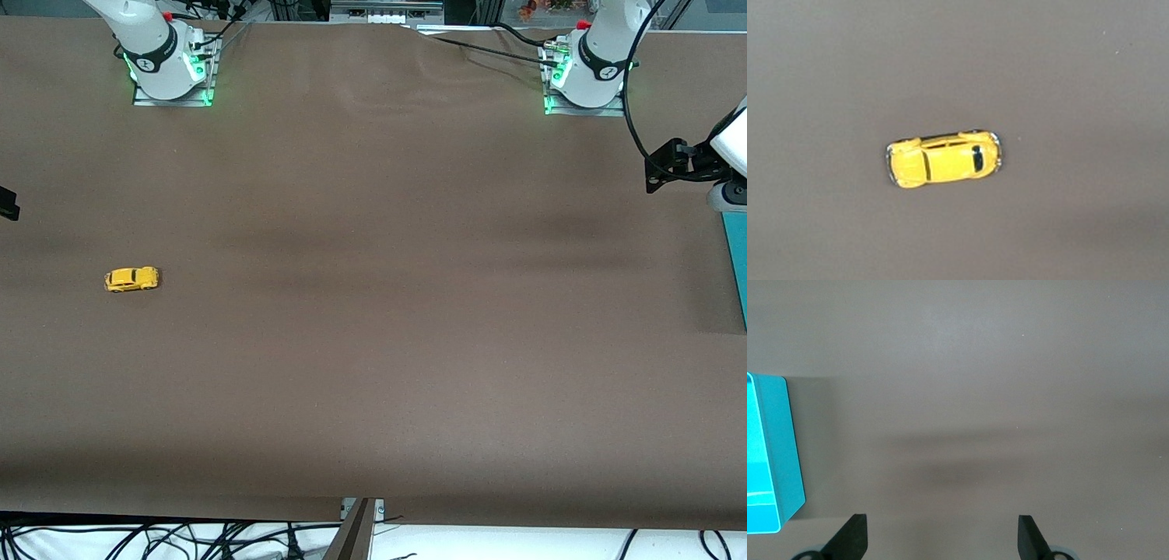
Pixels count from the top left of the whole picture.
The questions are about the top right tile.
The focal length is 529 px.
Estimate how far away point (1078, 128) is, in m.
0.534
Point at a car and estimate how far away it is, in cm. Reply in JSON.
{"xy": [942, 162], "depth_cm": 50.2}
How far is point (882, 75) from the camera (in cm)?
51.6
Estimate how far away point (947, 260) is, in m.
0.566
